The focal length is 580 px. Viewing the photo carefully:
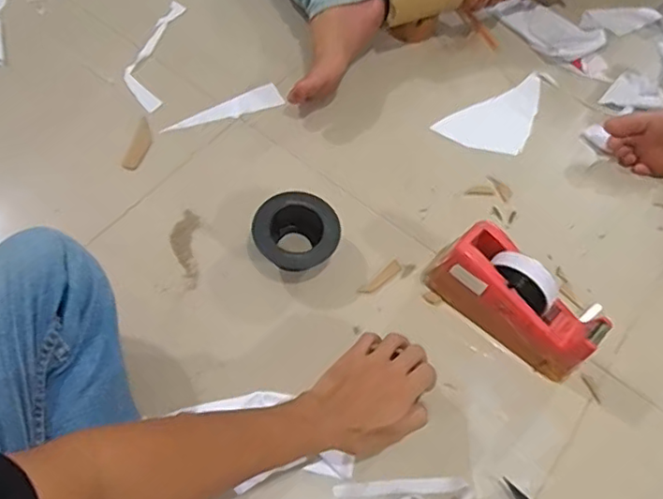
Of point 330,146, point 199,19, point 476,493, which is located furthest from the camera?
point 199,19

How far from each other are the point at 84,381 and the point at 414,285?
1.357 ft

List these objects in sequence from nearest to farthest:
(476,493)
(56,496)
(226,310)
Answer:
(56,496) < (476,493) < (226,310)

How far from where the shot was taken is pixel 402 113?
0.900 metres

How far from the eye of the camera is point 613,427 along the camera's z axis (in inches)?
27.33

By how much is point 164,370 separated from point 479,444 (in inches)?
14.55

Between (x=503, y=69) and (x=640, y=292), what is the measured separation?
41.1 cm

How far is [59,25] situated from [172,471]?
872mm

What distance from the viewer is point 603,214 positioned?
0.845 metres

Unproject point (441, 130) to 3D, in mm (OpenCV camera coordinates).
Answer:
(166, -181, 888)

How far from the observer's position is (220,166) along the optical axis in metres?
0.816

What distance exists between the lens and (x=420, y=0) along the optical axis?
888 millimetres

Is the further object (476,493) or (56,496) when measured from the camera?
(476,493)

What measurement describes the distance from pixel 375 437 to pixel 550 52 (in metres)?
0.735

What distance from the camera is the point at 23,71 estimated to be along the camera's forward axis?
3.193 ft

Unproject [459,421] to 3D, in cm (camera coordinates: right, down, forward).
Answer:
(14.4, 19.5, 67.9)

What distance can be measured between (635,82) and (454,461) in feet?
2.330

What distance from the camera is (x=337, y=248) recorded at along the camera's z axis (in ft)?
2.496

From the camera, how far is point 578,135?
91.4 cm

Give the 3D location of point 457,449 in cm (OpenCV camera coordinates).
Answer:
(13.8, 22.1, 66.2)

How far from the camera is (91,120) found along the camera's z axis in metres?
1.013

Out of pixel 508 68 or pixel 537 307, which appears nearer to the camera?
pixel 537 307
